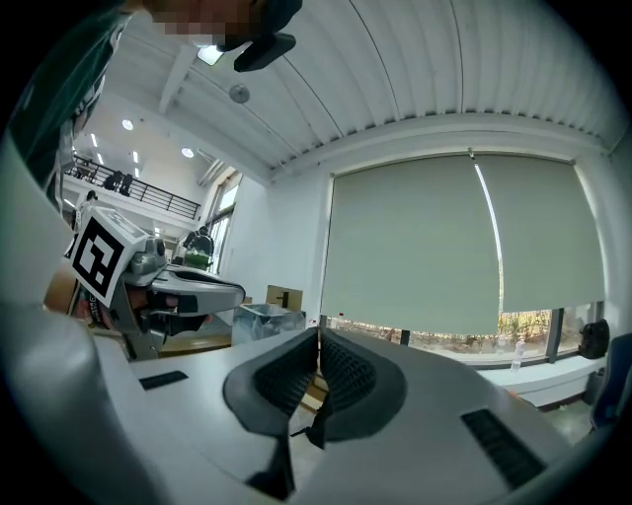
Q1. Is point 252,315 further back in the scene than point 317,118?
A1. no

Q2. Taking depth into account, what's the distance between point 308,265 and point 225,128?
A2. approximately 2.33 m

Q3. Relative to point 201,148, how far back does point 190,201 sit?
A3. approximately 4.13 m

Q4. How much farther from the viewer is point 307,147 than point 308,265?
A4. approximately 0.30 m

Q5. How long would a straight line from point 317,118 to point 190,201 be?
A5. approximately 7.62 m

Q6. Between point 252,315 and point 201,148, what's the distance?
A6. approximately 2.45 m

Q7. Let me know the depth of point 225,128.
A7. approximately 1.60 m

